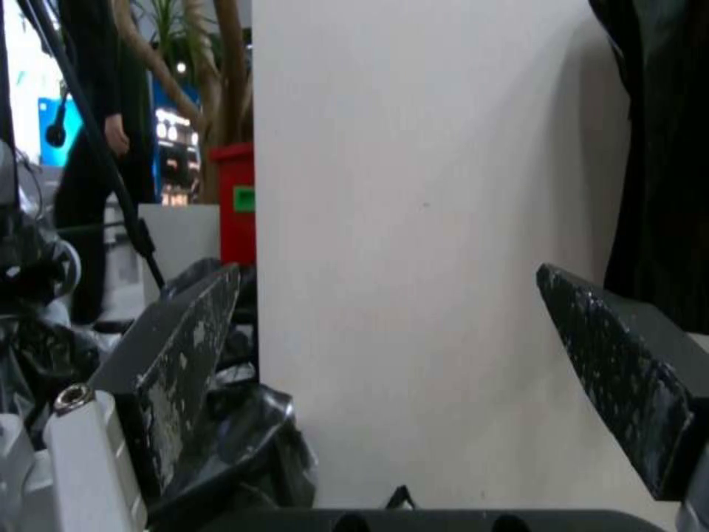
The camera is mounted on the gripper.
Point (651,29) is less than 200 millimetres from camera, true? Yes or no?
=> No.
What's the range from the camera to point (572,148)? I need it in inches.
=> ~18.2 inches.
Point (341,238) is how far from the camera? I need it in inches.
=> ~21.8 inches.
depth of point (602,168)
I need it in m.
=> ~0.456 metres.
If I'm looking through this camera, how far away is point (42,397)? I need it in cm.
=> ~40.7 centimetres.
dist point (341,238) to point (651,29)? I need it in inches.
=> ~15.6 inches.
